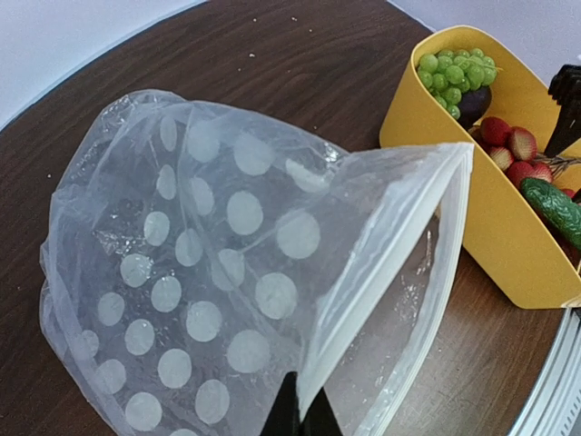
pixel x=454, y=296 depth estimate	27.9 cm.
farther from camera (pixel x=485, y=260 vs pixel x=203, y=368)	Pixel x=485, y=260.
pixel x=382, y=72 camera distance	36.9 cm.
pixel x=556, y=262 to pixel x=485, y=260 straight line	8.0 cm.
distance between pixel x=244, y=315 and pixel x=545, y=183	30.0 cm.
